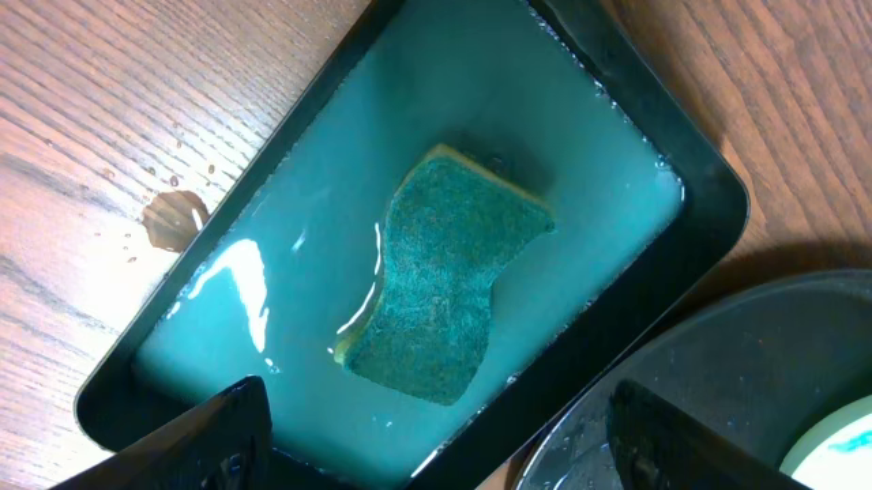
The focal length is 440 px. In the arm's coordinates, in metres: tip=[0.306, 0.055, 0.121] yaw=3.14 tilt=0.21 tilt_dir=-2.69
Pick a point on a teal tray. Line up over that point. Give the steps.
Teal tray: pixel (429, 436)
Where the gripper would land: (391, 236)
Gap right in the picture ≈ 0.020 m
Gap up in the picture ≈ -0.136 m
Picture right, in the arm's axes = (cos(yaw), sin(yaw)) = (cos(3.14), sin(3.14)) = (-1.000, 0.002)
Picture up, in the arm's axes = (-sin(yaw), cos(yaw)) = (-0.002, -1.000)
Move = gap right × picture right + gap up × picture up = 0.020 × (-1.000, 0.002) + (-0.136) × (-0.002, -1.000) = (-0.020, 0.136) m
New position = tip + move = (0.306, 0.055) + (-0.020, 0.136) = (0.286, 0.191) m
Distance to move = √((-0.020)² + 0.136²) = 0.137 m
Lined up before moving (within 0.02 m)? 0.137 ≥ 0.02, so no
